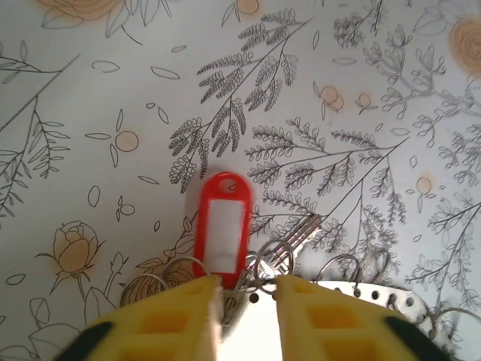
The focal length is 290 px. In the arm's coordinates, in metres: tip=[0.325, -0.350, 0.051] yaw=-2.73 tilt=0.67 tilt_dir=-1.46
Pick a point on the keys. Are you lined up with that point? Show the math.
Keys: pixel (223, 226)
Going straight down, the gripper lands at: (231, 275)
Error right in the image ~ -0.004 m
Error up in the image ~ 0.020 m
Image right, in the arm's axes = (cos(yaw), sin(yaw)) = (cos(-2.73), sin(-2.73)) = (-0.916, -0.400)
Image up, in the arm's axes = (-sin(yaw), cos(yaw)) = (0.400, -0.916)
Move = error right * image right + error up * image up = -0.004 * (-0.916, -0.400) + 0.020 * (0.400, -0.916) = (0.012, -0.017) m
Goal = tip + move = (0.325, -0.350) + (0.012, -0.017) = (0.337, -0.367) m
Distance to move = sqrt(0.012**2 + (-0.017)**2) = 0.021 m
Lined up (within 0.02 m)? 0.021 >= 0.02, so no
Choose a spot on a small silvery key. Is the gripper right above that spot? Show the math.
Small silvery key: pixel (294, 241)
Going straight down, the gripper lands at: (231, 275)
Error right in the image ~ 0.029 m
Error up in the image ~ 0.014 m
Image right, in the arm's axes = (cos(yaw), sin(yaw)) = (cos(-2.73), sin(-2.73)) = (-0.916, -0.400)
Image up, in the arm's axes = (-sin(yaw), cos(yaw)) = (0.400, -0.916)
Move = error right * image right + error up * image up = 0.029 * (-0.916, -0.400) + 0.014 * (0.400, -0.916) = (-0.021, -0.024) m
Goal = tip + move = (0.325, -0.350) + (-0.021, -0.024) = (0.304, -0.374) m
Distance to move = sqrt((-0.021)**2 + (-0.024)**2) = 0.032 m
Lined up (within 0.02 m)? 0.032 >= 0.02, so no
